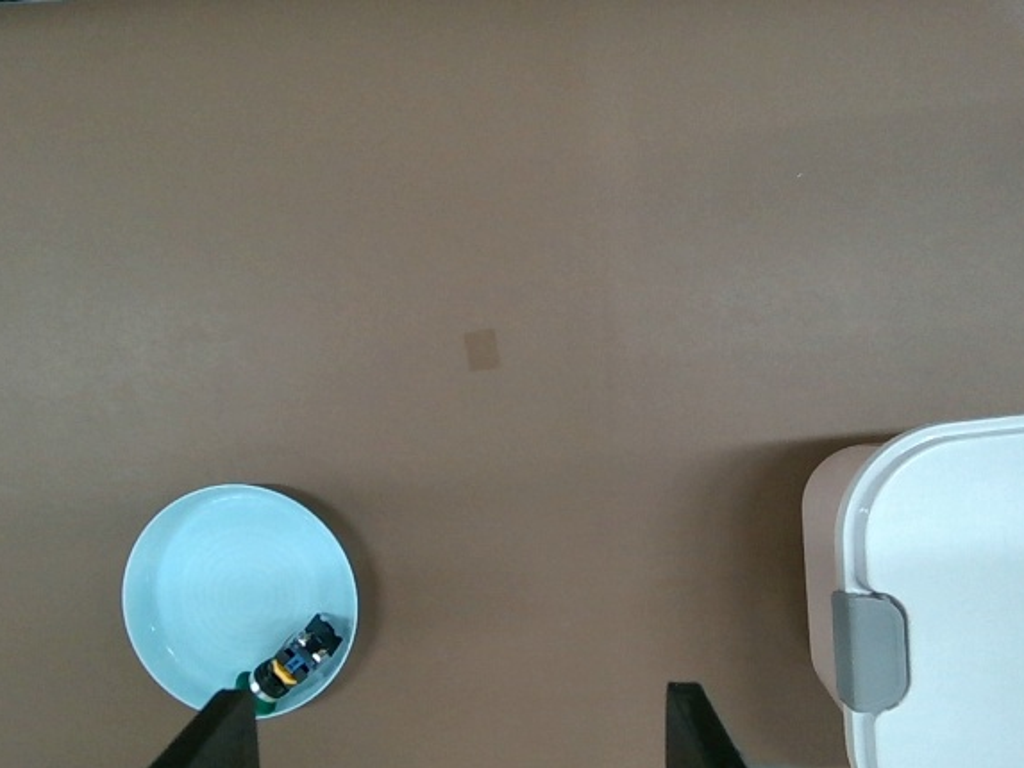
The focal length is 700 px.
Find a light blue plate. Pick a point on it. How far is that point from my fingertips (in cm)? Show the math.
Where the fingertips would meet: pixel (466, 698), depth ≈ 16.4 cm
Light blue plate: pixel (236, 563), depth ≈ 54.0 cm
Ahead = object depth - fingertip depth = 54.0 - 16.4 = 37.6 cm
Right of the fingertips ≈ -20.3 cm
Down from the fingertips ≈ 3.7 cm
Straight-line distance = √(ahead² + right² + down²) = √(37.6² + (-20.3)² + 3.7²) = 42.9 cm
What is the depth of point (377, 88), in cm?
51.4
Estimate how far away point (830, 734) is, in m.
0.527
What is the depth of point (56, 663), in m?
0.560
